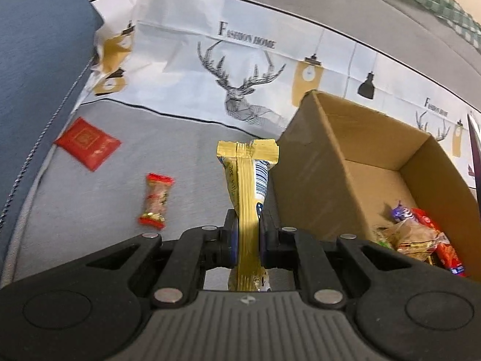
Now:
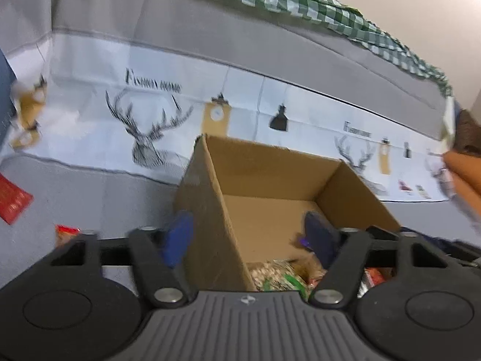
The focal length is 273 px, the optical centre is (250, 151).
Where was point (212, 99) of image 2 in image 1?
[305, 59]
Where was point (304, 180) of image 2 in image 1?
[395, 149]
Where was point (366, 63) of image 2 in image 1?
[449, 41]
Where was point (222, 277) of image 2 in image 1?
[336, 234]
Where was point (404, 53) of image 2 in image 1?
out of view
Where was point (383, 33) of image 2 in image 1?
[466, 14]
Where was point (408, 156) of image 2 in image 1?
hidden
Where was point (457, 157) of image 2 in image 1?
out of view
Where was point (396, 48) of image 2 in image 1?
[477, 31]
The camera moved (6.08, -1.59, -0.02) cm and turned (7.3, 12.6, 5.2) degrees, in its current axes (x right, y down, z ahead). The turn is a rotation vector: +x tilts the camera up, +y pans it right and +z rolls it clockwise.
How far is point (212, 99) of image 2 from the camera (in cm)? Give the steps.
In image 1: (305, 59)
Lens distortion: too large to triangulate
Depth by eye ≈ 59.9 cm
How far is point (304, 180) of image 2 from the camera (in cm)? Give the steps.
In image 1: (395, 149)
Lens distortion: too large to triangulate
Depth by eye ≈ 48.5 cm
